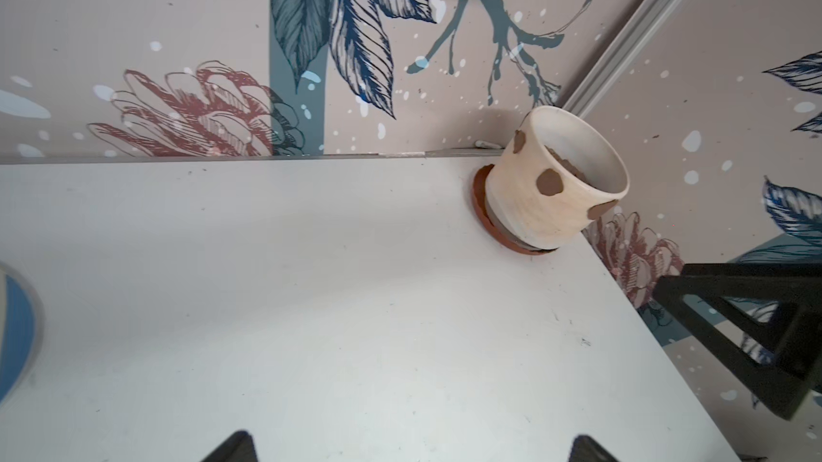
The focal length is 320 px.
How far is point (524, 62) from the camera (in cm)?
66.3
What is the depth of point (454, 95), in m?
0.655
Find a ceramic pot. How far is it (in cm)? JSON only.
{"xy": [556, 181], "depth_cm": 49.1}
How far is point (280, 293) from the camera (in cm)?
41.2
